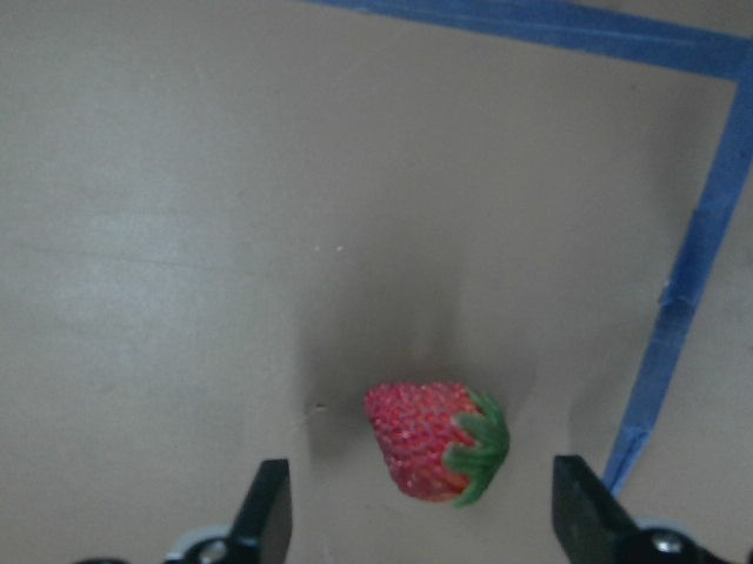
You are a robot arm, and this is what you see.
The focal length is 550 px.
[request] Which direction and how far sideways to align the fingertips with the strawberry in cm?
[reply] 0.4cm right
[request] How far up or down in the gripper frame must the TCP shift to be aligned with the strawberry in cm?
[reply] 2.3cm up
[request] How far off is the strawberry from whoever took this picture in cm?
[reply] approx. 13.3cm
